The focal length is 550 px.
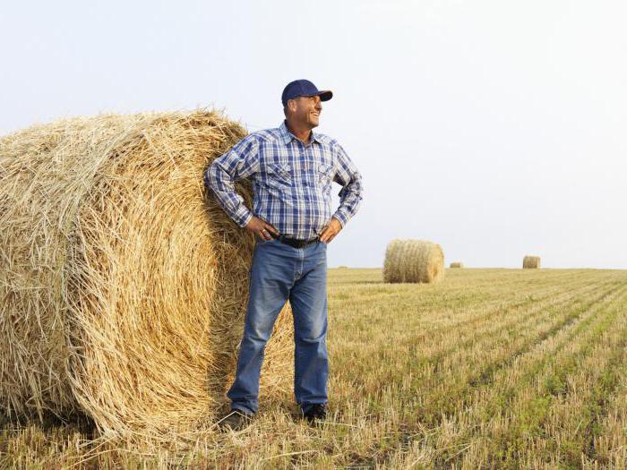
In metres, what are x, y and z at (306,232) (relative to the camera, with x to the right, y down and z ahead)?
(-0.05, -0.02, 4.07)

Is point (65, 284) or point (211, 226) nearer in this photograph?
point (65, 284)

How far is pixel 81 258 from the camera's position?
346 centimetres

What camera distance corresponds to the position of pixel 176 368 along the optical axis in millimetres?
4160

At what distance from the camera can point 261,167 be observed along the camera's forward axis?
410 centimetres

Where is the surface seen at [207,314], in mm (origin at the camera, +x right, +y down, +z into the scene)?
(-844, 634, 4414)

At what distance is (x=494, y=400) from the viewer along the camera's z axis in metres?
4.30

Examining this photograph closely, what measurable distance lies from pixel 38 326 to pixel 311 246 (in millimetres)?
1932

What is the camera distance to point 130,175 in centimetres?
373

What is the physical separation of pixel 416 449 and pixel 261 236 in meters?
1.77

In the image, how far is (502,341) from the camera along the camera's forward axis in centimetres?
694

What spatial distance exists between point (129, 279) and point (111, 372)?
0.61 m

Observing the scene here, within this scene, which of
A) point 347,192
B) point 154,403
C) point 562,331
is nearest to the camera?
point 154,403

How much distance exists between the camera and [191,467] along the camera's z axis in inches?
128

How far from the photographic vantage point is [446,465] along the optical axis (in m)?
3.27

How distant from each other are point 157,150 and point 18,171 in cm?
124

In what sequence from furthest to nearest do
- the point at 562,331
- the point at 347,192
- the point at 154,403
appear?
the point at 562,331 → the point at 347,192 → the point at 154,403

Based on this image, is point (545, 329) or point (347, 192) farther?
point (545, 329)

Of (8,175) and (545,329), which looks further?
(545,329)

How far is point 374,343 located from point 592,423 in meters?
2.88

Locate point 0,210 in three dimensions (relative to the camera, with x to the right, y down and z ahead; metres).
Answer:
(-2.30, -0.18, 4.08)

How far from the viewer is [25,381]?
3936mm

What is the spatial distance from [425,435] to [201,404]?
1725mm
